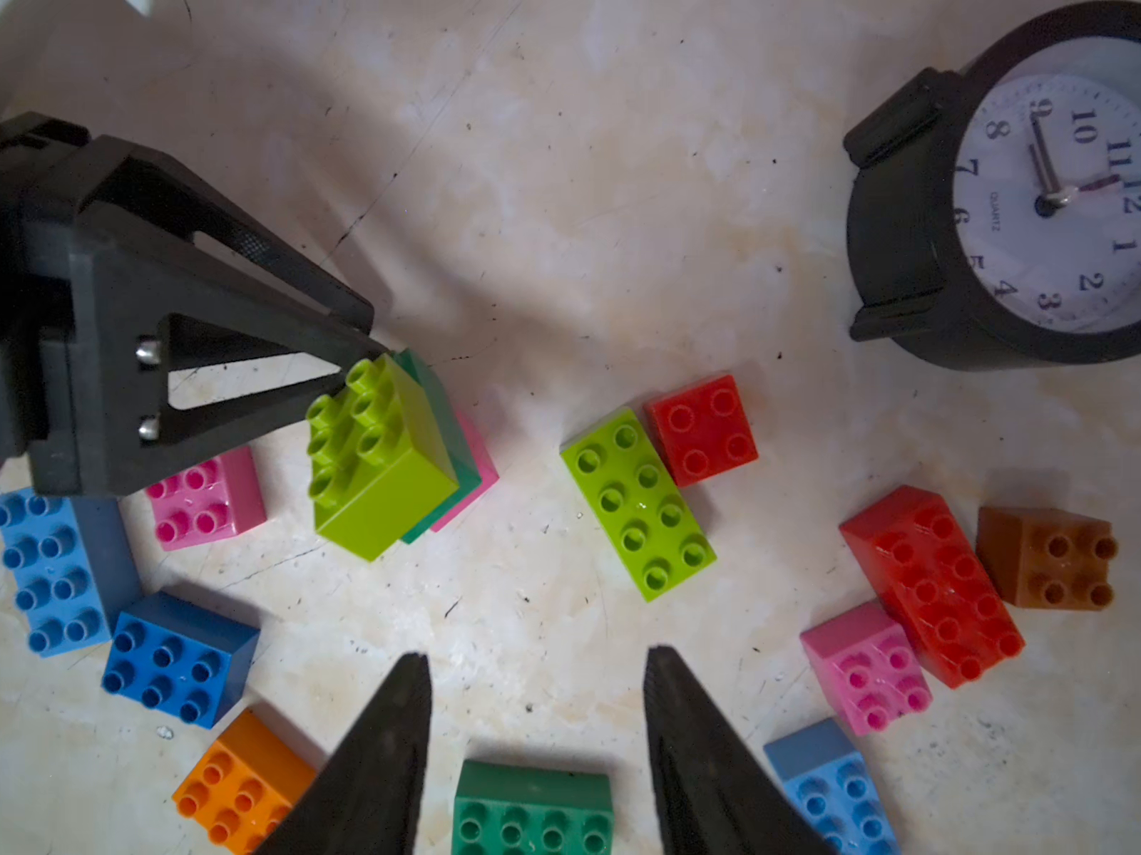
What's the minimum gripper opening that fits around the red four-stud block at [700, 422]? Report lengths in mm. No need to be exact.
32
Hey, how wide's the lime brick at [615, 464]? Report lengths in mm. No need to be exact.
31
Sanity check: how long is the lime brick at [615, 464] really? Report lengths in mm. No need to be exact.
63
